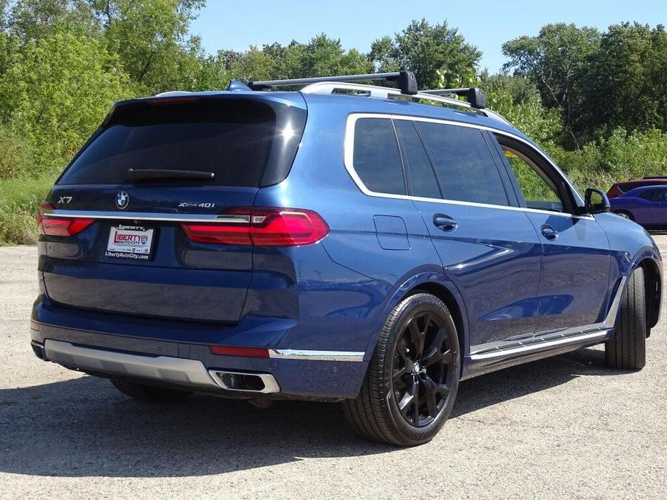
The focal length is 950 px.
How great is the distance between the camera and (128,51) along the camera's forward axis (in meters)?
64.0

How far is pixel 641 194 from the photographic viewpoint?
91.3 ft

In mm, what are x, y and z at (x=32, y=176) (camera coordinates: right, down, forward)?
(-7111, -1744, 22406)

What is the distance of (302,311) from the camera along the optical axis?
4254 mm

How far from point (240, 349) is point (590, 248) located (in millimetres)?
3175

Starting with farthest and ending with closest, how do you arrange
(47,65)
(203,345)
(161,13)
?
(161,13)
(47,65)
(203,345)

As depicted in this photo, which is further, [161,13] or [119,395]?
[161,13]

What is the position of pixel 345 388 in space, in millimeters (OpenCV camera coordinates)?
(58, 658, 4500)

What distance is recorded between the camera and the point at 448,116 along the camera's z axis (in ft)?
18.6

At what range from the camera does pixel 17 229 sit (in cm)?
1748

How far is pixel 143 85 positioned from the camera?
64125 mm

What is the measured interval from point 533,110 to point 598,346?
3283 cm

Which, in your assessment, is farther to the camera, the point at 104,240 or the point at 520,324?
the point at 520,324

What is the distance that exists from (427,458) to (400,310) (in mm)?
764

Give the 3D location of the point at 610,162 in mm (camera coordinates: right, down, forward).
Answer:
(12946, -4096, 44406)

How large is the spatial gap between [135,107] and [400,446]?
88.4 inches

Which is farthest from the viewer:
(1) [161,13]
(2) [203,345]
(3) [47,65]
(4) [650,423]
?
(1) [161,13]

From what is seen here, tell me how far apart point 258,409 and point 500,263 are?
170cm

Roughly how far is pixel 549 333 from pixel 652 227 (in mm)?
23309

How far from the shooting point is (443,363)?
511cm

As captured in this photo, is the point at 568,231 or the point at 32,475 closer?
the point at 32,475

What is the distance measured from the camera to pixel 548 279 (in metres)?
6.01

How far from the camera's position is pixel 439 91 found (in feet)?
21.4
